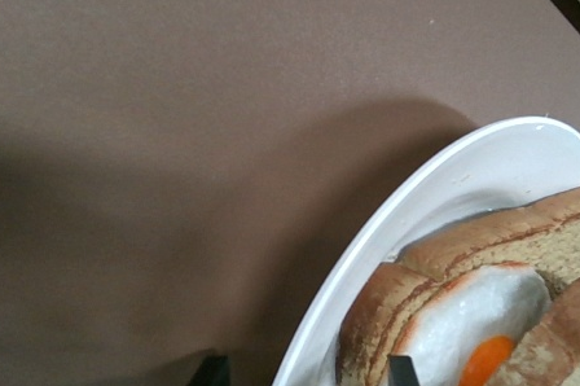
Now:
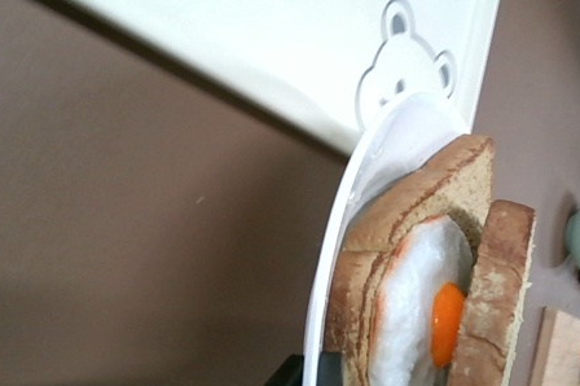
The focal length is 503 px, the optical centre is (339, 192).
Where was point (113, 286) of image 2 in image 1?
[347, 105]
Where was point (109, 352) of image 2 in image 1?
[337, 180]
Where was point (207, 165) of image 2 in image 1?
out of view
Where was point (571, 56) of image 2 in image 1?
out of view
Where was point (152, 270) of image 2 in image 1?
[383, 95]
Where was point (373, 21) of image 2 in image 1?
out of view
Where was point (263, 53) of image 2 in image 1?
out of view
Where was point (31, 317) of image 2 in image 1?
[274, 122]
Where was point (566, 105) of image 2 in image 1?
out of view
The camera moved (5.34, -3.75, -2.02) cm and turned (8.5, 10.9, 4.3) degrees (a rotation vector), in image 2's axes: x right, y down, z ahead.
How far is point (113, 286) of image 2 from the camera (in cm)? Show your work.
Same point in image 1: (347, 105)
Lens distortion: small
Without the rotation = (347, 105) rotated by (-8.5, -10.9, -4.3) degrees = (247, 183)
Parallax in x = 247 − 113 = 134 px
Pixels from centre = 247 − 339 = -92 px
Depth = (focal length × move right − pixels from centre × move ahead) / parallax = (503 × 5.34 − (-92) × (-2.02)) / 134 = (2686.02 − 185.84) / 134 = 2500.18 / 134 = 18.7 cm
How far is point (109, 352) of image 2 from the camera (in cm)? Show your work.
Same point in image 1: (337, 180)
Lens distortion: small
Without the rotation = (337, 180) rotated by (-8.5, -10.9, -4.3) degrees = (242, 259)
Parallax in x = 242 − 109 = 133 px
Pixels from centre = 242 − 339 = -97 px
Depth = (focal length × move right − pixels from centre × move ahead) / parallax = (503 × 5.34 − (-97) × (-2.02)) / 133 = (2686.02 − 195.94) / 133 = 2490.08 / 133 = 18.7 cm
